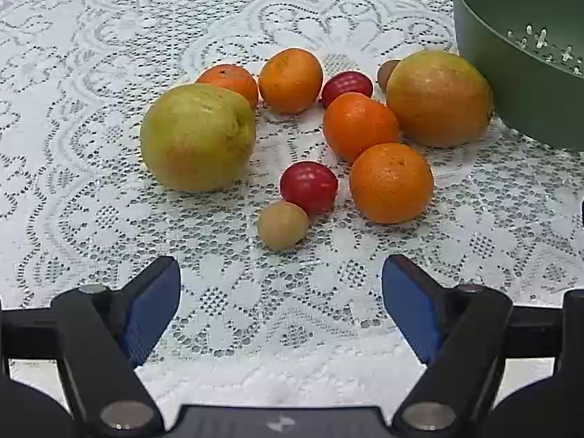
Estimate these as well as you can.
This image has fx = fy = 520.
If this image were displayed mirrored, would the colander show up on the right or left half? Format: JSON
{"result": "left"}
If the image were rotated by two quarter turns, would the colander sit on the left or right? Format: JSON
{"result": "left"}
